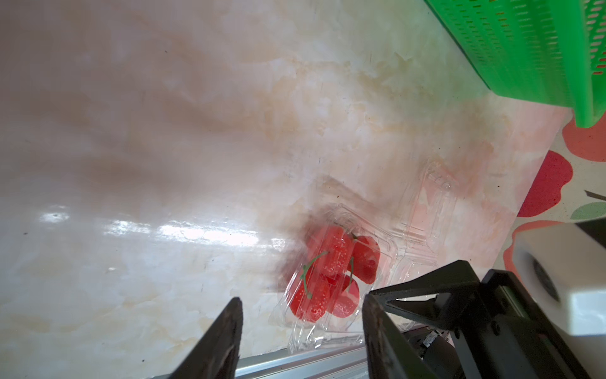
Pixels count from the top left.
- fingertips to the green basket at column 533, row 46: right by 8 in / up by 4 in / forward by 6 in
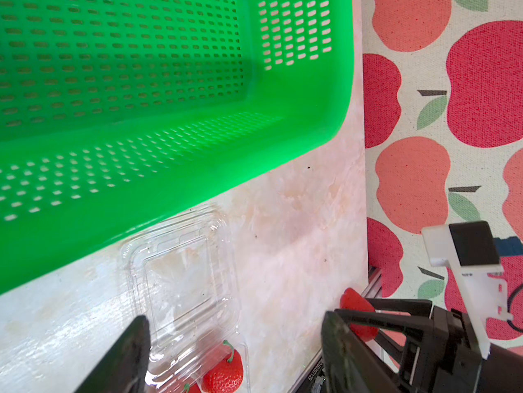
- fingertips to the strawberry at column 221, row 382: left by 0 in / down by 7 in / forward by 3 in
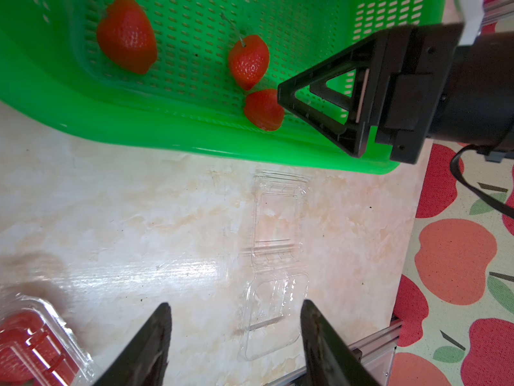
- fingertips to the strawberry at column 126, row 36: left by 3 in / up by 4 in / forward by 4 in
